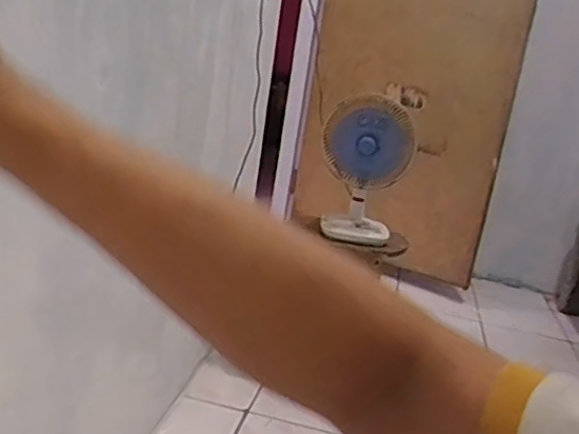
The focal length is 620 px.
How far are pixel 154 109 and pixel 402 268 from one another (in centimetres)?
161.6

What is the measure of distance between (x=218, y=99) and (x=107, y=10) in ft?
1.54

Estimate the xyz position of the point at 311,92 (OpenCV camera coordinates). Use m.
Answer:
(0.088, -0.506, 2.497)

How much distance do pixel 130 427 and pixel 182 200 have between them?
3.298 feet

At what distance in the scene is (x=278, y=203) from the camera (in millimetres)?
2807

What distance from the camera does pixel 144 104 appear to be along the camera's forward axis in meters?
0.92

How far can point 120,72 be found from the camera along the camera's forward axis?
33.03 inches

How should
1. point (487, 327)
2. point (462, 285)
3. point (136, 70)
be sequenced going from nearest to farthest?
1. point (136, 70)
2. point (487, 327)
3. point (462, 285)

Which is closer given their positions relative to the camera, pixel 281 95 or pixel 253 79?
pixel 253 79

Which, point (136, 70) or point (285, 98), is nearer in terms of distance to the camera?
point (136, 70)

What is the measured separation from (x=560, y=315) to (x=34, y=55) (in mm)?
2212

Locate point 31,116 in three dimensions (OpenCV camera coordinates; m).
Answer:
(-0.115, -0.045, 0.274)

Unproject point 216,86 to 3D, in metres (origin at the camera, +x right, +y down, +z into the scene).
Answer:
(-0.146, -0.260, 1.228)

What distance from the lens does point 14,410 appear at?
0.74 metres

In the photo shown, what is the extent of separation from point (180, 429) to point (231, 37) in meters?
0.82

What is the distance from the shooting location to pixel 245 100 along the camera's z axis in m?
1.37

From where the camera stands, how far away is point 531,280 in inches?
96.65

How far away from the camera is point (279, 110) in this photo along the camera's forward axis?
2.64m

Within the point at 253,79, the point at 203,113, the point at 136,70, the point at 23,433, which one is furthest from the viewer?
the point at 253,79

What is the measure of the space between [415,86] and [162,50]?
147.7 centimetres

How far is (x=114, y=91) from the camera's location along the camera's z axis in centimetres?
82.2

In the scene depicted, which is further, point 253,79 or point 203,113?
point 253,79

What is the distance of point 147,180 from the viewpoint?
0.29 meters
